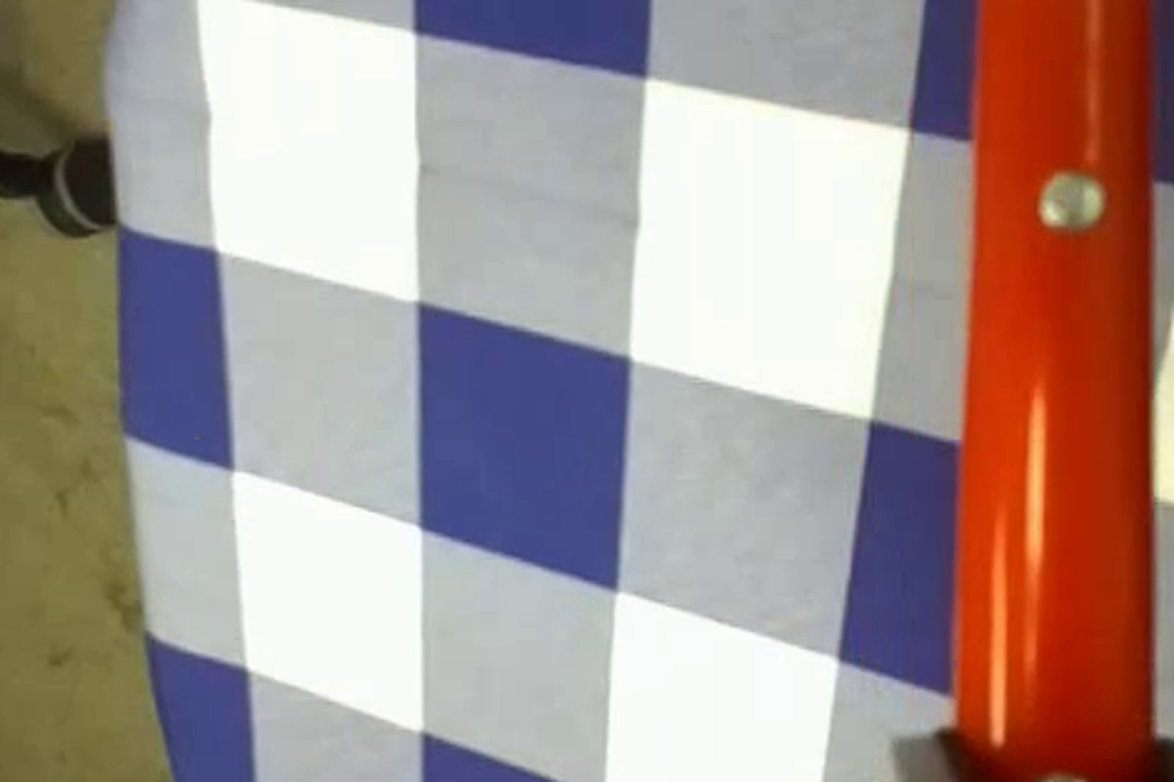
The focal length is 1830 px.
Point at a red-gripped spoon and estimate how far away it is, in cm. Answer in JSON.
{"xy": [1060, 413], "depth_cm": 15.6}
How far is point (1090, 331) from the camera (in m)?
0.155
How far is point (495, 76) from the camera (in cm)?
27.9
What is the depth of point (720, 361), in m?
0.284
